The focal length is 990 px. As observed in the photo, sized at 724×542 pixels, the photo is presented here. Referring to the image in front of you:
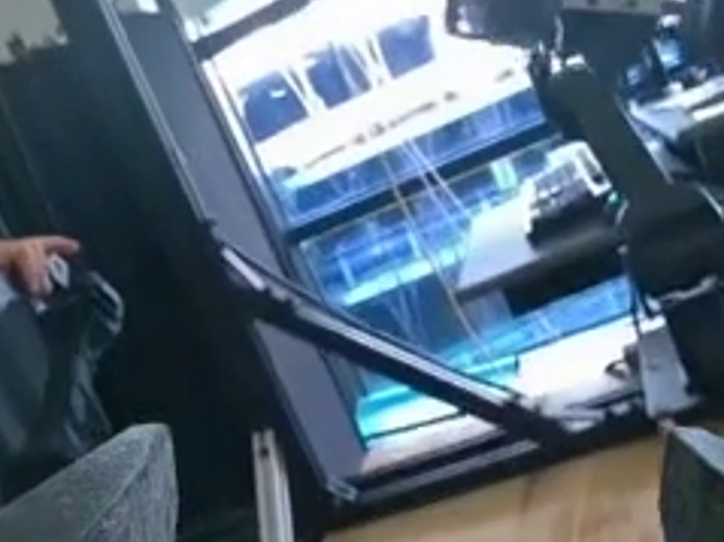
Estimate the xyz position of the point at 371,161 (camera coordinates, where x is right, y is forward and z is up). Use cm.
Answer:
(3.0, 353.4, 38.7)

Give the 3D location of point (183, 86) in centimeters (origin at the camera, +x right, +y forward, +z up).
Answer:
(-61.4, 338.0, 63.2)

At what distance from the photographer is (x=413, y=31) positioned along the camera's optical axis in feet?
11.29

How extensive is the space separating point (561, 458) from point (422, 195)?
2.75 m

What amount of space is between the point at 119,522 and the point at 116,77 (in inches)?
30.21

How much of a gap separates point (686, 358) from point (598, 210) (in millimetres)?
529

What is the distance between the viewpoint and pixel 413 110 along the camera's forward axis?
3482mm

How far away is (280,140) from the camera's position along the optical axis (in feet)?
11.75

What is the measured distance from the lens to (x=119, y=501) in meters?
0.09

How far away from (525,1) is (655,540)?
13.45 inches

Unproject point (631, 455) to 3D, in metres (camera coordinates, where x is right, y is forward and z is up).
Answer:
(0.206, 0.755, -0.142)

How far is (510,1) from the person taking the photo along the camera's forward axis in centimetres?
54.2

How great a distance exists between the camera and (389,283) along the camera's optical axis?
3598 millimetres

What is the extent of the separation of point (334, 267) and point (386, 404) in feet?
8.83

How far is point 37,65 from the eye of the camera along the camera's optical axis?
2765 mm

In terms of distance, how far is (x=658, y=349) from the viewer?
0.87m

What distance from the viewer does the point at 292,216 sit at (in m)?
3.62
